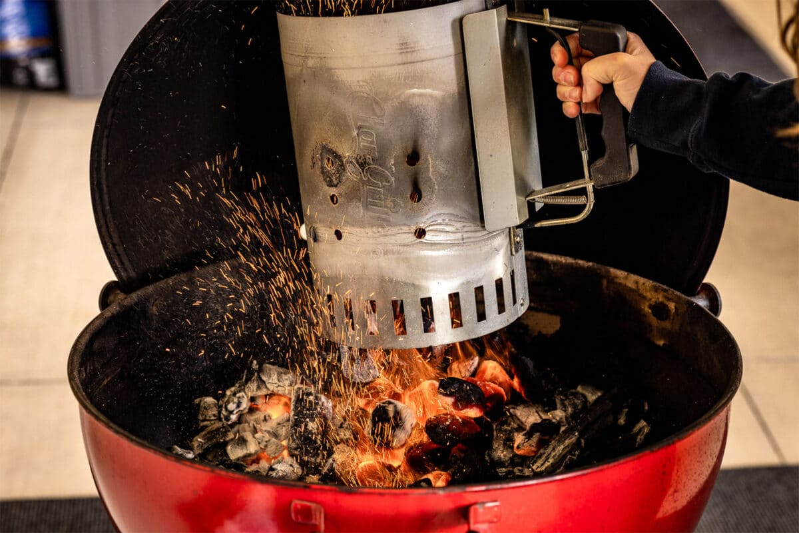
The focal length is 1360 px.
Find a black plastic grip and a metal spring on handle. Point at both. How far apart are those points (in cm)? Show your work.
Black plastic grip: at (610, 108), depth ≈ 121.8 cm
Metal spring on handle: at (562, 200), depth ≈ 123.1 cm
Gap across the image ≈ 9.0 cm
Depth gap = 123.1 - 121.8 = 1.3 cm
Distance = sqrt(gap across the image^2 + depth gap^2) = sqrt(9.0^2 + 1.3^2) = 9.1 cm
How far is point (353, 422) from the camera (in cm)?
147.1
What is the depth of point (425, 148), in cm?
117.4
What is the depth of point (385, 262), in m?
1.207
